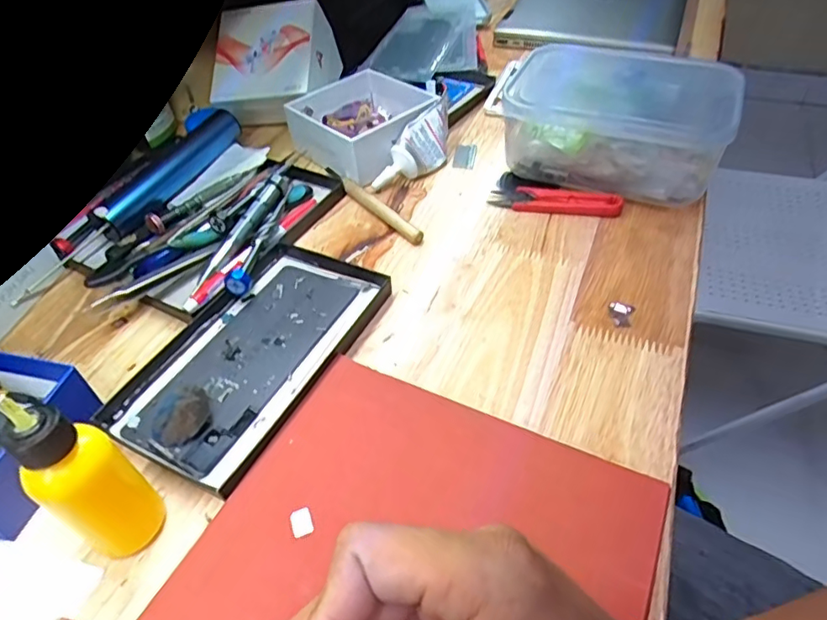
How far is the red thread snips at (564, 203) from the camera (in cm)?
44.7
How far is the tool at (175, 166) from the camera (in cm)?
45.9
